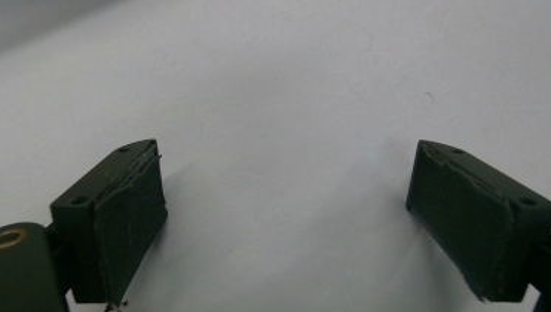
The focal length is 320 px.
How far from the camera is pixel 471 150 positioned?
11.9 centimetres

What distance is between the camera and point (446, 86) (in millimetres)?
132

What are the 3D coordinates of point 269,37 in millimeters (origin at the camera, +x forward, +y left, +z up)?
(139, 3, 50)

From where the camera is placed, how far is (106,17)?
0.14 meters

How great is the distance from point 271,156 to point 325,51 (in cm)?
5.5

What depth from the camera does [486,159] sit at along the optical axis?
11.7cm

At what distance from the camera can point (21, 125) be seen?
0.11 metres

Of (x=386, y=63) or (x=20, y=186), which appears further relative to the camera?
(x=386, y=63)

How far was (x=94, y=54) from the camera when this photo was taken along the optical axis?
0.13 metres

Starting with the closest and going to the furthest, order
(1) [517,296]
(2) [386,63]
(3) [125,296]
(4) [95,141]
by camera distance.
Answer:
(1) [517,296] < (3) [125,296] < (4) [95,141] < (2) [386,63]

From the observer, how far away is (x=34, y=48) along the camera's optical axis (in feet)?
0.43

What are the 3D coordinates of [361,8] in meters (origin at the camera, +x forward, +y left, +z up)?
(0.150, -0.039, 0.068)

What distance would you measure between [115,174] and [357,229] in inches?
2.86

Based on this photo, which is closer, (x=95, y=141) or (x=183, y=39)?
(x=95, y=141)

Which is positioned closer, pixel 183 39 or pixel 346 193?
pixel 346 193

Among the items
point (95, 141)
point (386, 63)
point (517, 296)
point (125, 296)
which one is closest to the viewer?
point (517, 296)

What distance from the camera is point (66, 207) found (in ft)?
0.19

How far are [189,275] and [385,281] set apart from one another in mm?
59

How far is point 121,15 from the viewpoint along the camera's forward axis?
14.1 cm

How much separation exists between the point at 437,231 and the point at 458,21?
0.11 metres

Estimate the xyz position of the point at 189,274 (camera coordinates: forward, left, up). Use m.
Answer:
(0.094, 0.026, -0.035)

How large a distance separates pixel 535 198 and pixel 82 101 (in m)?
0.14

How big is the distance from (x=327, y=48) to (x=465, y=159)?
77 millimetres
